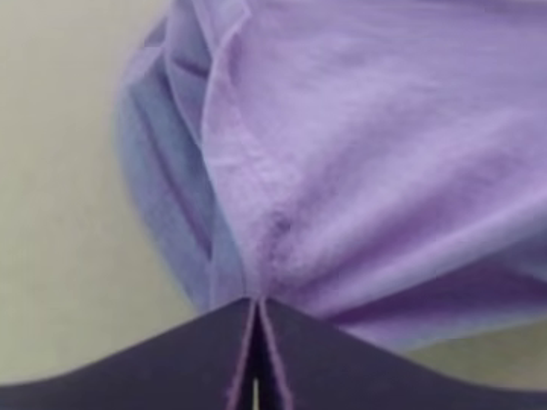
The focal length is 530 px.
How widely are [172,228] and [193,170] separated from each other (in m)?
0.028

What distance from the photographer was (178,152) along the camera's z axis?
9.41 inches

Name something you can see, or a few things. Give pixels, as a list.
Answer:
- t-shirt (471, 119)

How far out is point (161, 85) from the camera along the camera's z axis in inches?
9.64

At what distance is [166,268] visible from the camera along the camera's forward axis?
0.756ft

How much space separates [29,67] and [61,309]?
0.409 feet

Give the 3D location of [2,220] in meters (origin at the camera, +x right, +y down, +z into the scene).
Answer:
(-0.128, 0.009, 0.225)

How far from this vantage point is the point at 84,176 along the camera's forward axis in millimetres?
236

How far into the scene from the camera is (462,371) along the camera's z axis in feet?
0.785

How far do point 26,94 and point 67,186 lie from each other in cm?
5.5

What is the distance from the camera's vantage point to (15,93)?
0.789 feet

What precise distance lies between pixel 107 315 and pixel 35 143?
0.090m

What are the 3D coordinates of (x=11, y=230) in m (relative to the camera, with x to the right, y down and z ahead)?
(-0.123, 0.013, 0.225)

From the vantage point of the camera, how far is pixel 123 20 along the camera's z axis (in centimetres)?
25.7

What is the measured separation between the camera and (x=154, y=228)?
234 mm
